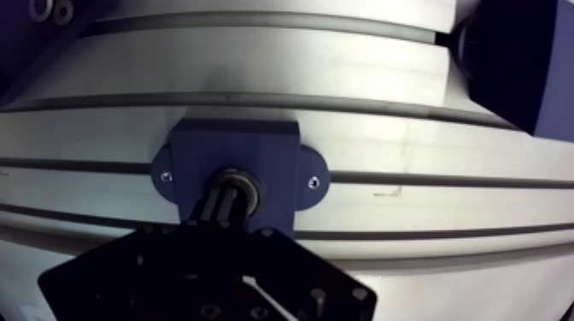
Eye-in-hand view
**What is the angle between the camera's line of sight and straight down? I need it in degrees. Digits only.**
24

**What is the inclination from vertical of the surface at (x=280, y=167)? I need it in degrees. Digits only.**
84

